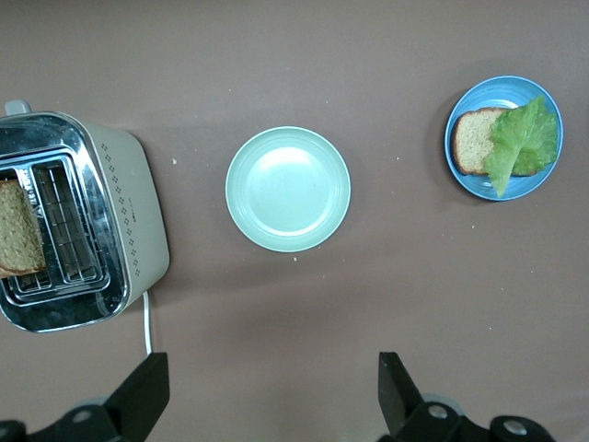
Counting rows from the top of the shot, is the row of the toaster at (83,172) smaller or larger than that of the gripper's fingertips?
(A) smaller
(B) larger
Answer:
A
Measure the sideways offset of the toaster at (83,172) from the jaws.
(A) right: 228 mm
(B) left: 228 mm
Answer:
B
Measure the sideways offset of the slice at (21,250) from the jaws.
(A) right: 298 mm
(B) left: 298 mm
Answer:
B
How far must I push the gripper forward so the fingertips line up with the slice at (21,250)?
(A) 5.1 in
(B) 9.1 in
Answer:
B
